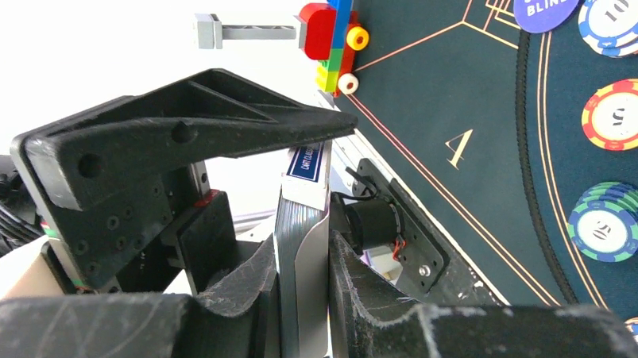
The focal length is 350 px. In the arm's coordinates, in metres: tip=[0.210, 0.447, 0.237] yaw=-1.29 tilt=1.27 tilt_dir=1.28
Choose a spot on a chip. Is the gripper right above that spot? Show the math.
Chip: pixel (612, 111)
Where the gripper would land: (600, 207)
Offset right in the picture: about -0.005 m, ignoring height (the point only appears right of the landing spot because of the viewpoint)
Offset up in the picture: about 0.059 m
Picture right, in the arm's axes = (cos(yaw), sin(yaw)) = (cos(-1.29), sin(-1.29)) = (0.277, -0.961)
Picture up, in the arm's axes = (-sin(yaw), cos(yaw)) = (0.961, 0.277)
Move = offset right * picture right + offset up * picture up = -0.005 * (0.277, -0.961) + 0.059 * (0.961, 0.277) = (0.055, 0.021) m
Target = tip + move = (0.210, 0.447) + (0.055, 0.021) = (0.265, 0.468) m
Distance to move = sqrt(0.055^2 + 0.021^2) = 0.059 m
Lined up (within 0.02 m)? 0.059 >= 0.02, so no
